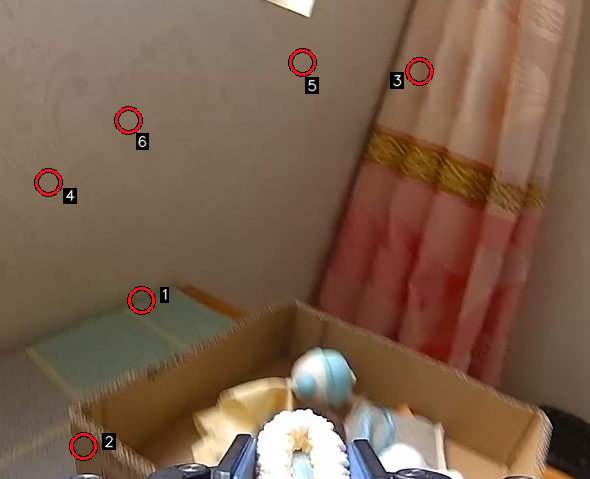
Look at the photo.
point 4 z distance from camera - 0.382 m.
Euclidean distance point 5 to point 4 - 0.370 m.
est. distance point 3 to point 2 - 0.758 m.
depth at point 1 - 0.517 m.
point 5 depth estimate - 0.621 m.
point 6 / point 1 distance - 0.198 m.
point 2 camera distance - 0.233 m.
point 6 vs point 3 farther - Point 3.
